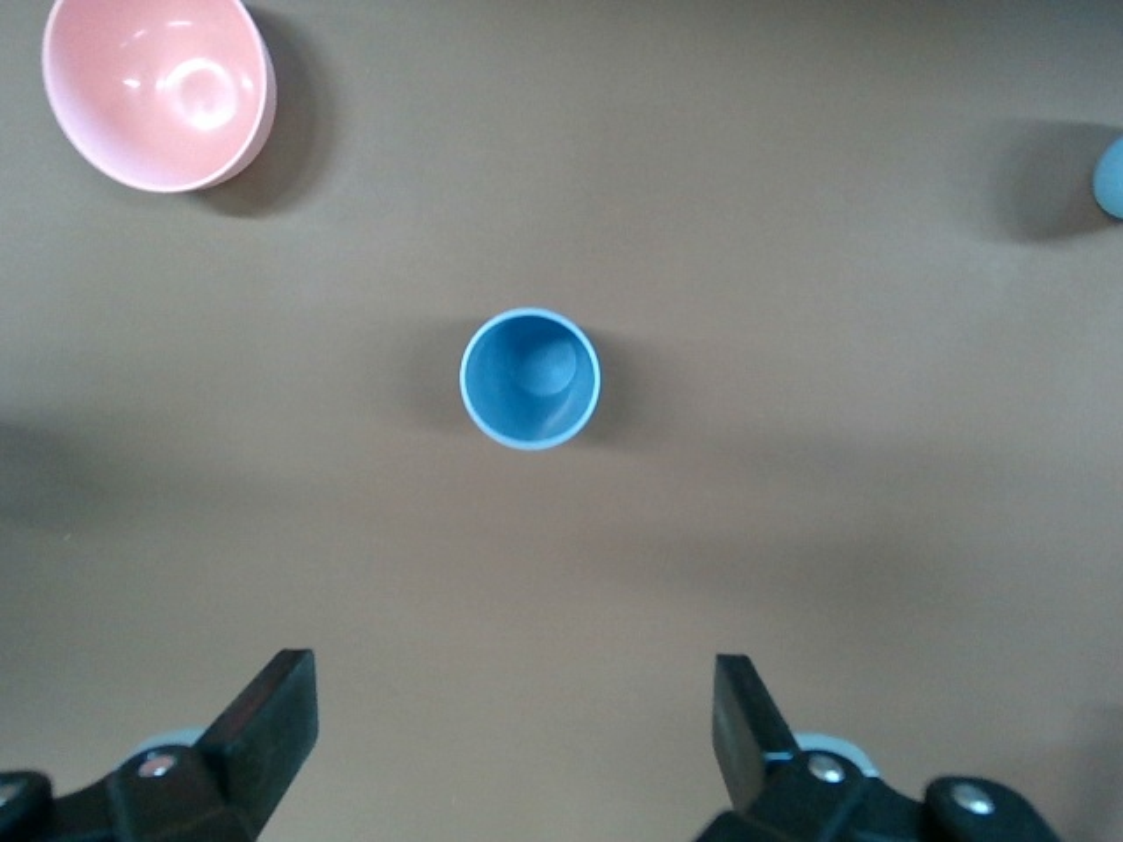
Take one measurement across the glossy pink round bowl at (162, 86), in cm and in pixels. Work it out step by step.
Actual span ~ 13.5 cm
Edges: (48, 96), (274, 96)
Apparent span = 274 - 48 = 226 px
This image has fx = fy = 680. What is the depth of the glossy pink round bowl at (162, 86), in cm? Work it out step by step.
Distance = focal length * actual span / apparent span = 680 * 13.5 / 226 = 40.6 cm
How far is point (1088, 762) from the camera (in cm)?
52.9
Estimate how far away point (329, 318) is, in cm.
48.4
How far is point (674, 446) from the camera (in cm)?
49.2
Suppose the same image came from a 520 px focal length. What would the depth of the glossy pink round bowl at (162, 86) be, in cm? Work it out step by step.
Distance = focal length * actual span / apparent span = 520 * 13.5 / 226 = 31.1 cm
